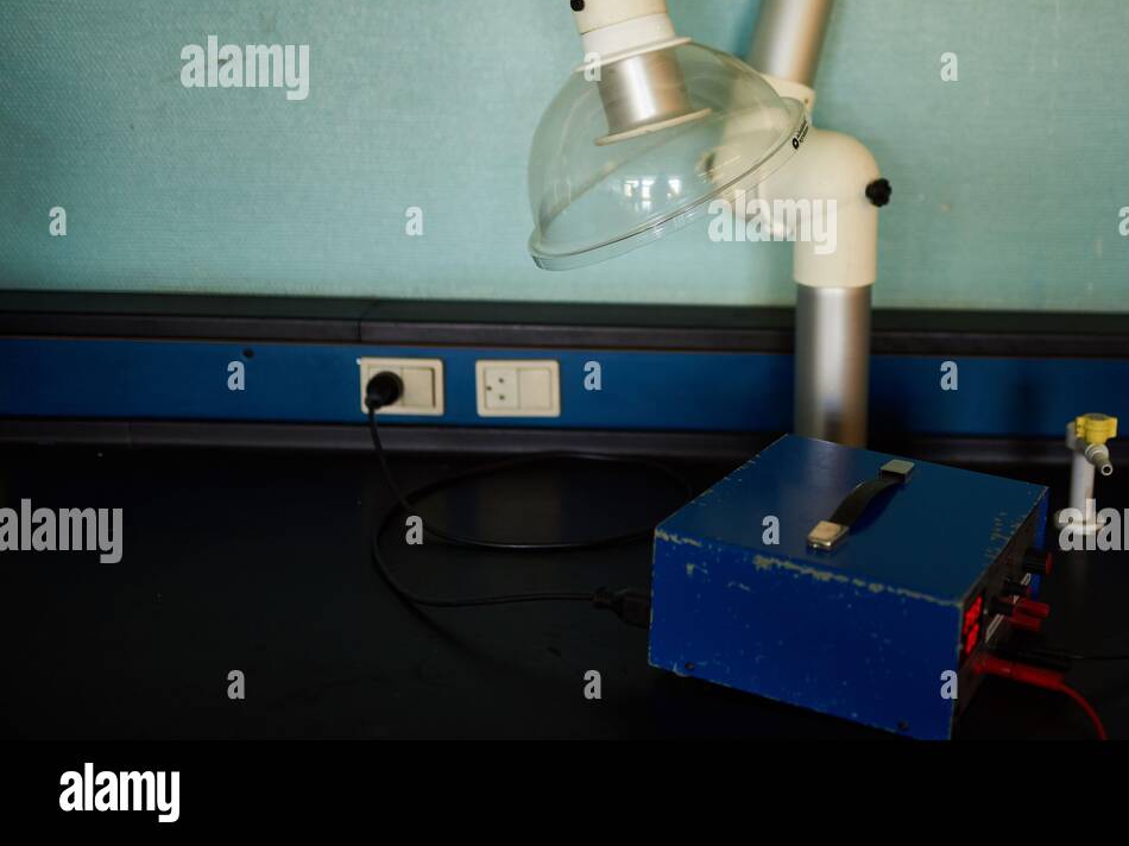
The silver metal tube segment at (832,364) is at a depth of 1713 millimeters.
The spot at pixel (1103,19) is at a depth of 1895 millimeters.
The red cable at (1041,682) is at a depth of 1435 millimeters.
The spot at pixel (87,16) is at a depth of 1904 millimeters.
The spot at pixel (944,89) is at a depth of 1914 millimeters.
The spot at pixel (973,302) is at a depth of 1968 millimeters.
